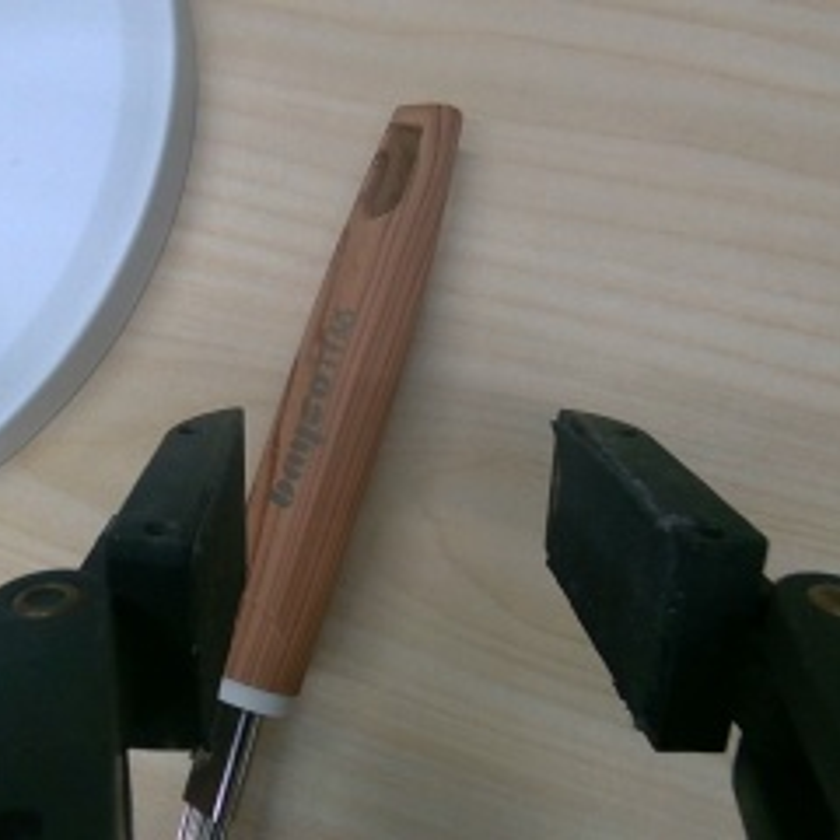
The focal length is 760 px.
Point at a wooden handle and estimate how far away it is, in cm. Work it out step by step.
Position in the image: (348, 386)
Endpoints: (245, 685), (429, 108)
Apparent size = √((429 − 245)² + (685 − 108)²) = 606 px
True size ≈ 11.5 cm
Distance = focal length × true size ÷ apparent size = 760 × 11.5 ÷ 606 = 14.4 cm
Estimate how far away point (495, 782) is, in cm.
14.8
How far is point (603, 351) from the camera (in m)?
0.156
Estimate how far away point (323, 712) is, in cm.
15.4
